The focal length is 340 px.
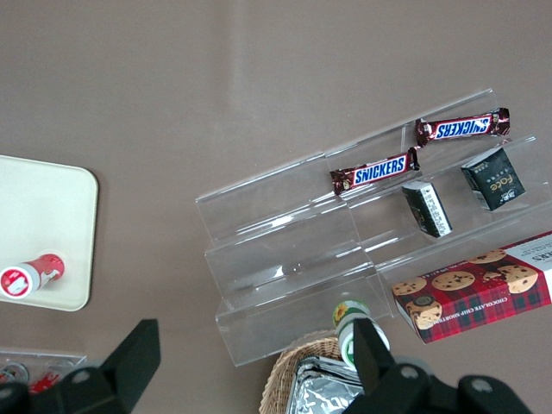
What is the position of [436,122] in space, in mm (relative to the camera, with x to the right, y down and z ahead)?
(239, -127, 528)

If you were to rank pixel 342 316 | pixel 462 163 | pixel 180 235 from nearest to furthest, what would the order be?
pixel 342 316
pixel 462 163
pixel 180 235

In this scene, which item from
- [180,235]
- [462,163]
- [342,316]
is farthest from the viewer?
[180,235]

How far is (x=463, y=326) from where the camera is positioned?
0.382 m

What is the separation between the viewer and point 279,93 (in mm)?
565

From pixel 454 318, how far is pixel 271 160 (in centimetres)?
34.9

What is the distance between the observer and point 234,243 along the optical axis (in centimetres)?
56.2

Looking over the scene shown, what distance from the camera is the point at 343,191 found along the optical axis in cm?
53.1

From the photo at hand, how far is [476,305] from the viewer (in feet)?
1.235

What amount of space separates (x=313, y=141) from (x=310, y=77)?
0.103m

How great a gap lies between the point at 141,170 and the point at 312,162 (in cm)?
28.9

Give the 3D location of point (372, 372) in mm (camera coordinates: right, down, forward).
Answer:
(30, 55, 113)

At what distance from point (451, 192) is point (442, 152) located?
0.073 metres

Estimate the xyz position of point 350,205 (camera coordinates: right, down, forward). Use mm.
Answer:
(119, 2, 588)

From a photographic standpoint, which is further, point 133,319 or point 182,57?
point 133,319

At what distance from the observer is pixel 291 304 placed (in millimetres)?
516

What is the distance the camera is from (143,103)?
0.567m

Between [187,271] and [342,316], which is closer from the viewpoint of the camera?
[342,316]

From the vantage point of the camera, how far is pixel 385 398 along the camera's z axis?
0.091 meters

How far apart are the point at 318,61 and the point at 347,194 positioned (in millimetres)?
222

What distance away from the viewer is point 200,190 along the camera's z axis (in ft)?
1.917

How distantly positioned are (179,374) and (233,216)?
31.0 cm

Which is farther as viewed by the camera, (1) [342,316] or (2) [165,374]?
(2) [165,374]
